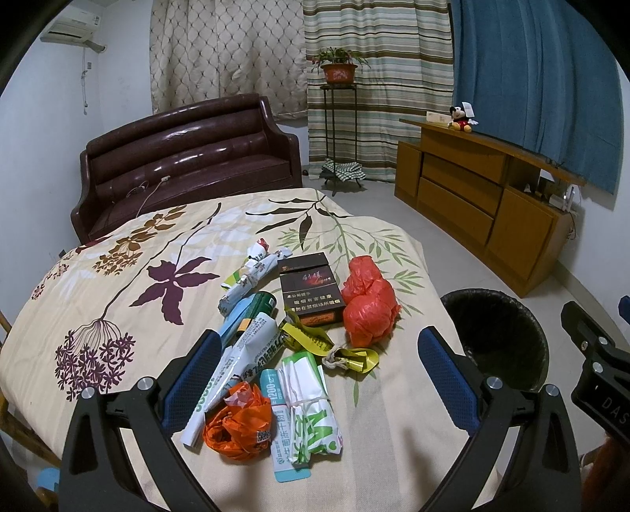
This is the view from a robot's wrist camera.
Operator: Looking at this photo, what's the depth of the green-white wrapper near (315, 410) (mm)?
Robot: about 140 millimeters
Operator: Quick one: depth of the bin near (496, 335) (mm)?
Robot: about 381 millimeters
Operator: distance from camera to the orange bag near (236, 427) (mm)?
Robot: about 116 millimeters
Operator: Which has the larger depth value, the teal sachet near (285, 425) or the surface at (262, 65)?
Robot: the surface at (262, 65)
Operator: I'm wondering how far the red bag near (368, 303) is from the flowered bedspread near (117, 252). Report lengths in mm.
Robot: about 457 millimeters
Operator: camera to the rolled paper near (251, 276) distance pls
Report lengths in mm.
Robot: about 257 millimeters
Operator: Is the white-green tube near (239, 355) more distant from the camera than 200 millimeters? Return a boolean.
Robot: false
